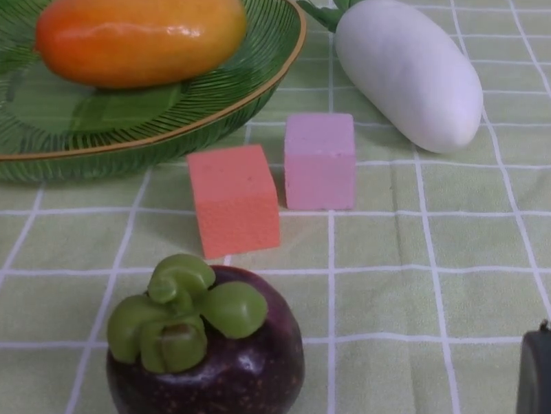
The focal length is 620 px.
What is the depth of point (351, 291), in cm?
27.7
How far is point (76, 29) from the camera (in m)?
0.343
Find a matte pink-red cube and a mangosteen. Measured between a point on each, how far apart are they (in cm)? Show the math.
Matte pink-red cube: at (320, 133), depth ≈ 30.0 cm
Mangosteen: at (204, 361), depth ≈ 18.9 cm
Offset in the image plane ≈ 8.9 cm
Depth offset = 30.0 − 18.9 = 11.1 cm
Straight-line distance = √(offset in the image plane² + depth offset²) = √(8.9² + 11.1²) = 14.2 cm
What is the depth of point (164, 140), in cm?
29.7
